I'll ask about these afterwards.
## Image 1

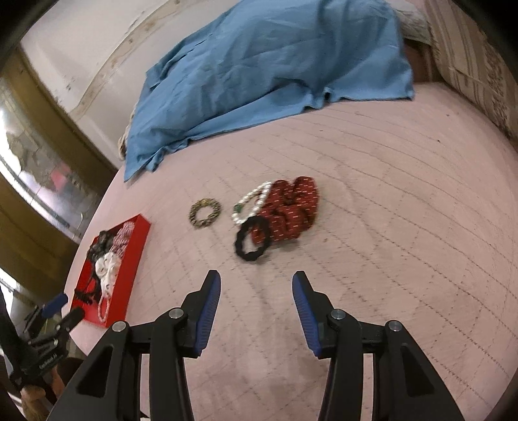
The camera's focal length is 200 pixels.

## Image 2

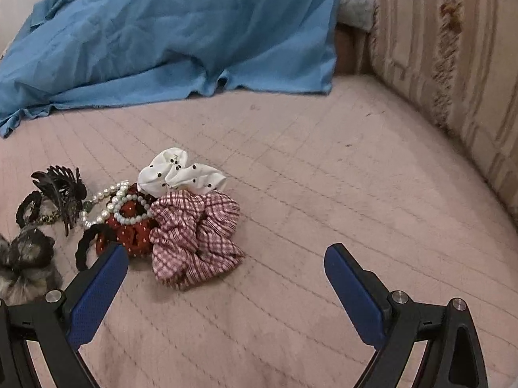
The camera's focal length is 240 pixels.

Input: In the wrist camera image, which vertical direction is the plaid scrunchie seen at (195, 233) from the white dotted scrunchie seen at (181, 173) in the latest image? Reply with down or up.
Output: Down
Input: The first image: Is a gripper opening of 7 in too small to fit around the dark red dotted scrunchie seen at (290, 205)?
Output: No
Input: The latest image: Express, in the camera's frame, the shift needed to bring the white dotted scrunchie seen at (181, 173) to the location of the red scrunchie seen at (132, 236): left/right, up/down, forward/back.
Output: Left by 1.6 in, down by 2.1 in and back by 0.3 in
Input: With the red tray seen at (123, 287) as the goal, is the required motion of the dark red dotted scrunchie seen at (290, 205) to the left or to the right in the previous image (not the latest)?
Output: Left
